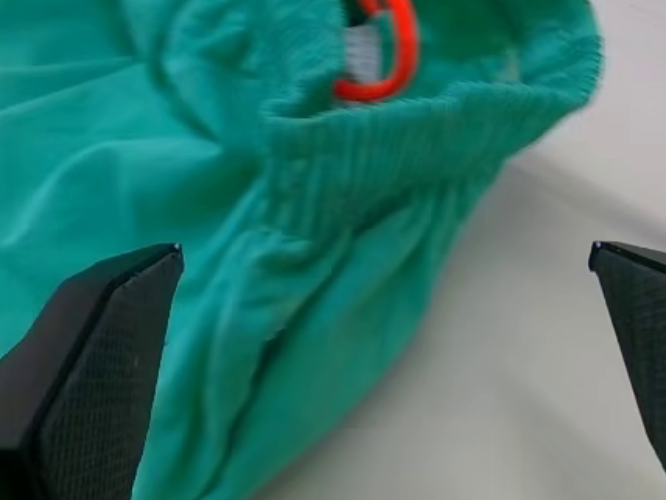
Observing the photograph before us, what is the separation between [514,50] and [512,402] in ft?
0.295

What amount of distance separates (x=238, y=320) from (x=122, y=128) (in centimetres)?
8.6

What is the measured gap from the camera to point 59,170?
15.2 cm

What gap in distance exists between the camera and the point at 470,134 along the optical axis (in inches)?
4.63

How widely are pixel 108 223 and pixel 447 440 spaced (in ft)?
0.308

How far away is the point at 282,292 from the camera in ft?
0.369

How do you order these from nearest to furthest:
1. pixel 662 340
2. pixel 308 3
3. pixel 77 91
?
pixel 662 340, pixel 308 3, pixel 77 91

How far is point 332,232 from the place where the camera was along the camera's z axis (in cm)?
11.4

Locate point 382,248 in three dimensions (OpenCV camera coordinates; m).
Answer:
(0.010, 0.000, 0.124)

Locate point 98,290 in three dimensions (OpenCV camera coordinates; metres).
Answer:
(-0.029, 0.005, 0.075)

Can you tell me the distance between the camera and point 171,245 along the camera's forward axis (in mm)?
98

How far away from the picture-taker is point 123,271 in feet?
0.263

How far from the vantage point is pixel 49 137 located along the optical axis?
172mm

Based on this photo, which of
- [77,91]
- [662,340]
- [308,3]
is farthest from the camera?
[77,91]

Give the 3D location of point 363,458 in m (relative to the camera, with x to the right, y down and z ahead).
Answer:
(0.007, 0.047, 0.141)

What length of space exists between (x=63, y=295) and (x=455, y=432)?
0.101 m

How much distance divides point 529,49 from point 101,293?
13.1 centimetres

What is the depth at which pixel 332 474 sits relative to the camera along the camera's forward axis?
0.138 metres

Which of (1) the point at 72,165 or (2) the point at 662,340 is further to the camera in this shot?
(1) the point at 72,165

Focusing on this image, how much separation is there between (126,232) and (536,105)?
0.094m

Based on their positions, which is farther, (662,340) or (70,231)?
(70,231)

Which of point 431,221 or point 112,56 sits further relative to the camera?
point 112,56

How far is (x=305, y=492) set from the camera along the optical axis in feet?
0.438
